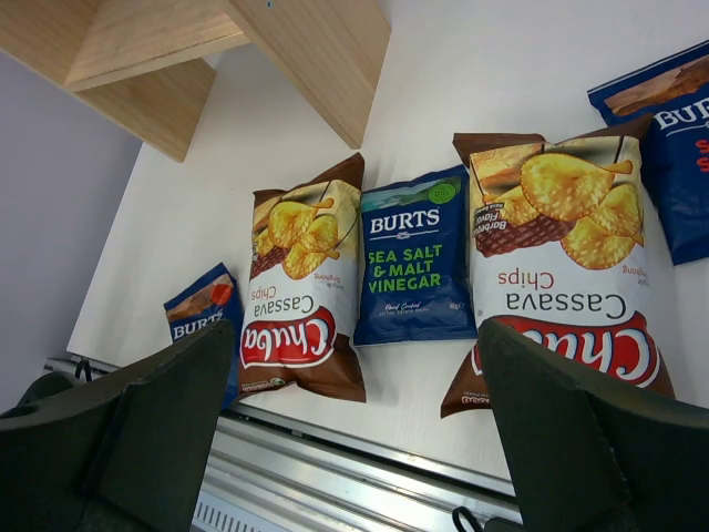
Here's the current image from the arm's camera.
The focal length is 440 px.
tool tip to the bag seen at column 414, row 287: 30.4 centimeters
